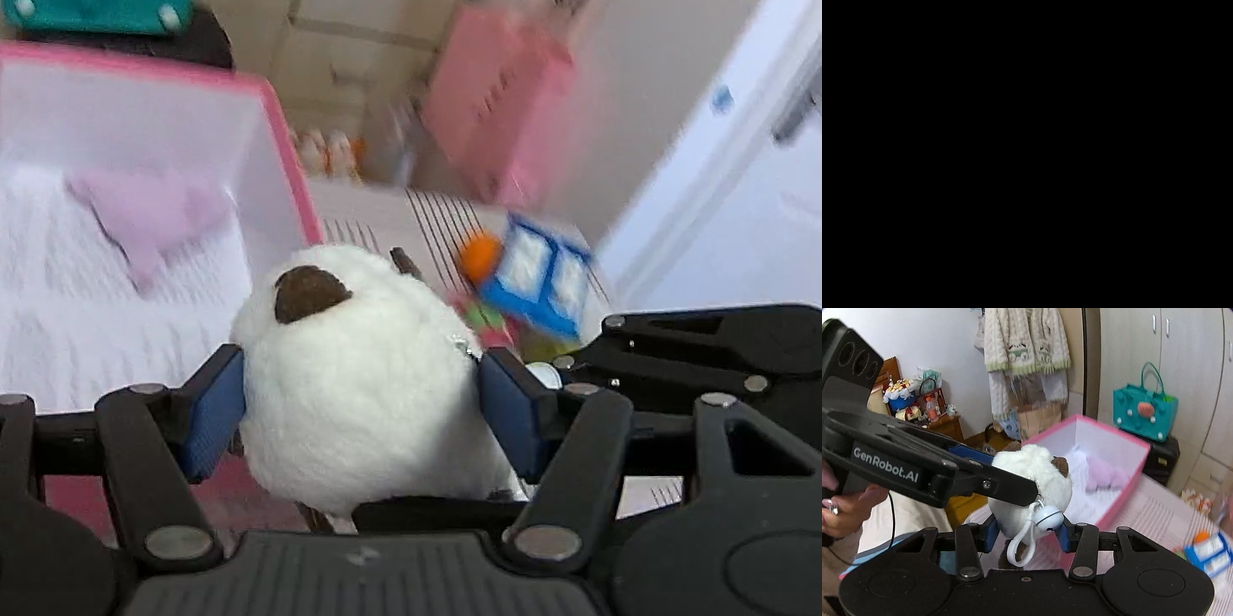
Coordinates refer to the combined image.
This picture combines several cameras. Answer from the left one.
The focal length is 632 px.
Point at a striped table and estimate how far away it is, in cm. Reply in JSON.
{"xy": [419, 212], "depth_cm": 60.6}
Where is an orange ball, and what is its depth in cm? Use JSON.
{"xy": [478, 251], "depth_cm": 54.3}
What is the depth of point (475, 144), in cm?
105.9
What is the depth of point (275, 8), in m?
1.165
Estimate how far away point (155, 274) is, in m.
0.414
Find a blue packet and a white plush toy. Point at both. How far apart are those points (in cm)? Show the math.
Blue packet: at (540, 278), depth ≈ 49.3 cm
White plush toy: at (364, 381), depth ≈ 13.9 cm
Offset in the image plane ≈ 14.7 cm
Depth offset = 49.3 - 13.9 = 35.4 cm
Straight-line distance = √(offset in the image plane² + depth offset²) = √(14.7² + 35.4²) = 38.3 cm
